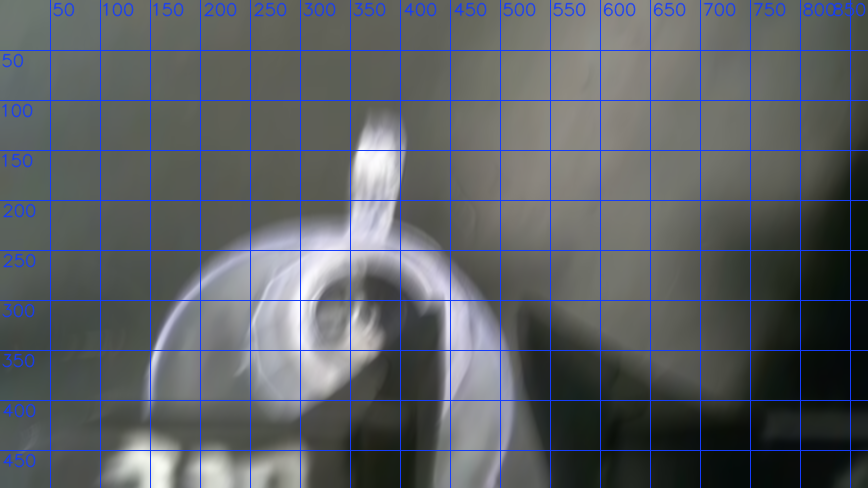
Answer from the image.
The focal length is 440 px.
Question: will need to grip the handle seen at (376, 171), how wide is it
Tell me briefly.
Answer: To fit around the handle seen at (376, 171), the fingers should spread 1.9 centimetres.

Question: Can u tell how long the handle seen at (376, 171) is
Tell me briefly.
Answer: The estimated length of the handle seen at (376, 171) is 4.3 centimetres.

